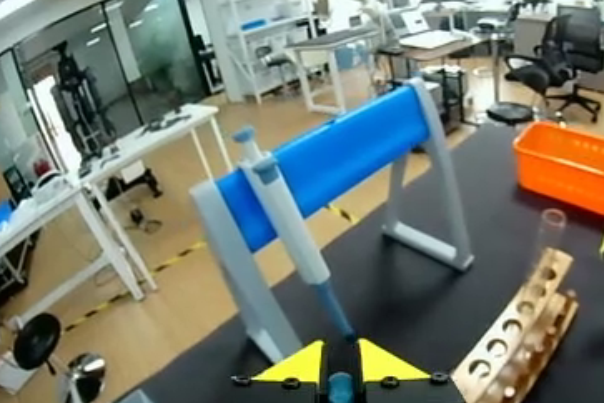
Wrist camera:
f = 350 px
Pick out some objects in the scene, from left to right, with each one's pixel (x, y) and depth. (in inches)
white table: [132, 149]; 59.3 in
black office chair: [278, 60]; 160.3 in
white table: [330, 42]; 115.0 in
white table: [456, 42]; 80.9 in
black stool: [508, 114]; 75.4 in
black office chair: [559, 59]; 80.7 in

